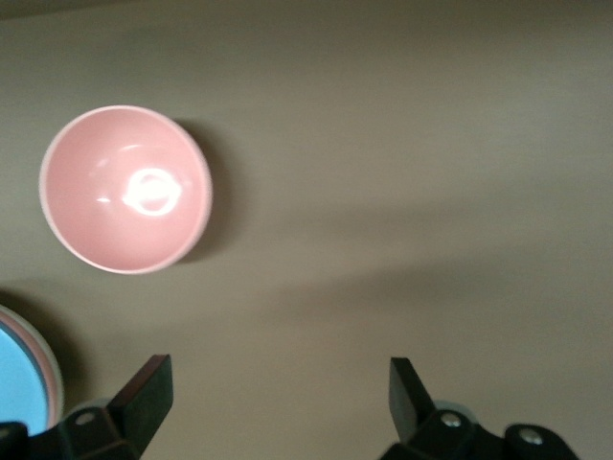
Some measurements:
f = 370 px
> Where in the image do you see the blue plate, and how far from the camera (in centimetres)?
<20, 379>, 35.2 cm
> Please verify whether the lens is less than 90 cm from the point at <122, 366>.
Yep
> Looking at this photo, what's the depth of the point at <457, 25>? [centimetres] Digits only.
34.1
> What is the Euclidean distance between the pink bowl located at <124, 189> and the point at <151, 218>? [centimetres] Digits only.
3.6
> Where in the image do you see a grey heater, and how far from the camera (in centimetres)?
No grey heater visible
